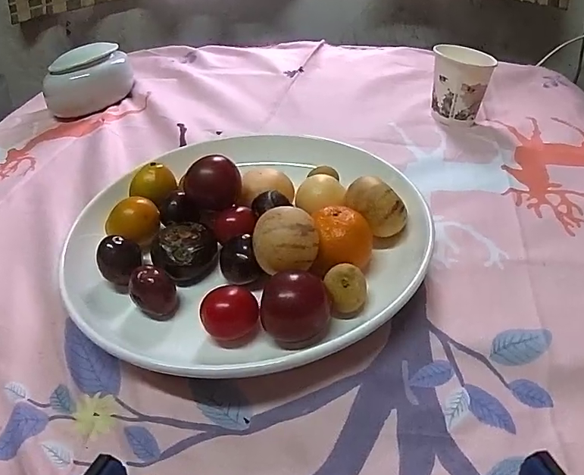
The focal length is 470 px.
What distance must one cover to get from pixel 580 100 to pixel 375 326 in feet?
1.863

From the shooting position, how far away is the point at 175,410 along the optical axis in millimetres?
232

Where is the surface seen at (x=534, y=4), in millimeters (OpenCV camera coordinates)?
(595, -634, 981)

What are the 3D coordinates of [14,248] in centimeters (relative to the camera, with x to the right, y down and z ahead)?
(-25.2, -0.1, 37.0)

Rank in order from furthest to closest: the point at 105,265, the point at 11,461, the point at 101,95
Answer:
the point at 101,95, the point at 105,265, the point at 11,461

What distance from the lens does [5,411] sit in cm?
23.4

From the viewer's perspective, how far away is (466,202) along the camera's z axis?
372mm

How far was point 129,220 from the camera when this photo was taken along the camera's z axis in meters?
0.323

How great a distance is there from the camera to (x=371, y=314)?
0.866ft

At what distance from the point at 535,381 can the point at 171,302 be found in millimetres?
221

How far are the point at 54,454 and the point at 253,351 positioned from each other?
0.423ft

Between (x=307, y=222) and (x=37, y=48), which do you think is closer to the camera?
(x=307, y=222)

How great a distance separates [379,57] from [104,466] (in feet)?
2.321

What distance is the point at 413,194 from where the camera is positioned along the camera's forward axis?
0.331m

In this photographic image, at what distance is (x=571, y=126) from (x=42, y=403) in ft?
1.961

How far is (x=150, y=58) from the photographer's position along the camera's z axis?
785mm

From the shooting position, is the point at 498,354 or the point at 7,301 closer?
the point at 498,354

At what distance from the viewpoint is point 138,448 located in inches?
8.47

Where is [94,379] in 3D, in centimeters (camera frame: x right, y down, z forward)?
(-12.1, 8.1, 25.4)

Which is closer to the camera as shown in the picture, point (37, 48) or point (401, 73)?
point (401, 73)

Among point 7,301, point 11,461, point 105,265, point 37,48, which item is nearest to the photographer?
point 11,461

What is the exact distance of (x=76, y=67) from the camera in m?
0.579

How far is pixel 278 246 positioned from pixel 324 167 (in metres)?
0.127
